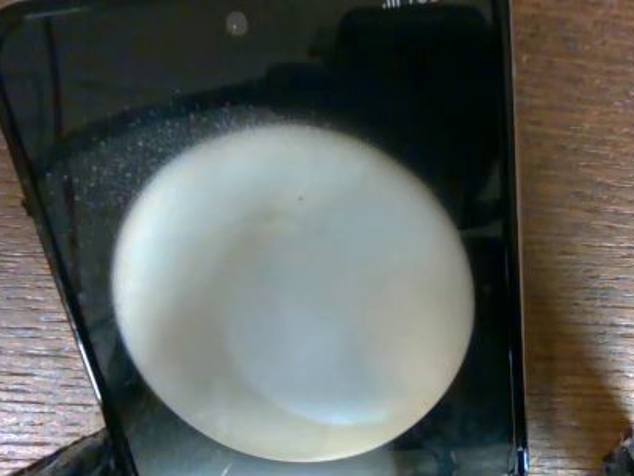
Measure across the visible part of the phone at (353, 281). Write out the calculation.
Physical size ≈ 7.9 cm
Edges: (57, 281), (518, 281)
Size in pixels = 518 - 57 = 461 px
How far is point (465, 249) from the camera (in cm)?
8.4
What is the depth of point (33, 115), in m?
0.08
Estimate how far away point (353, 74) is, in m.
0.08
